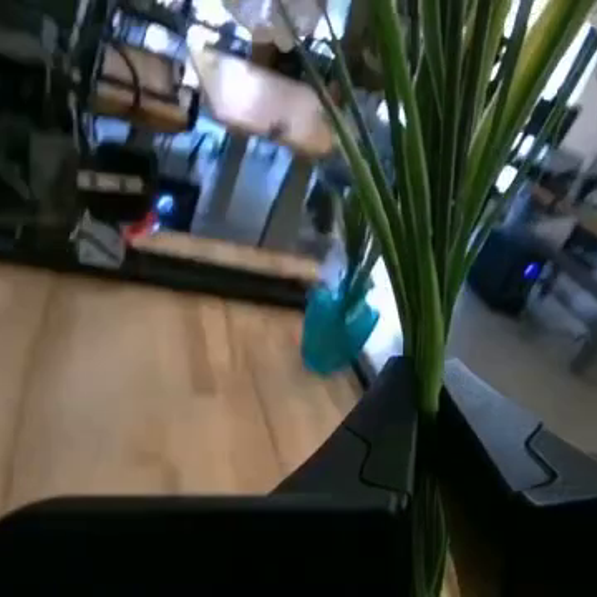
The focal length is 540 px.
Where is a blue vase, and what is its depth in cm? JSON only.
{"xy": [339, 330], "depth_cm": 62.4}
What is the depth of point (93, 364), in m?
0.52
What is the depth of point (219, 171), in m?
2.88
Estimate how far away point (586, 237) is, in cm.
381.2
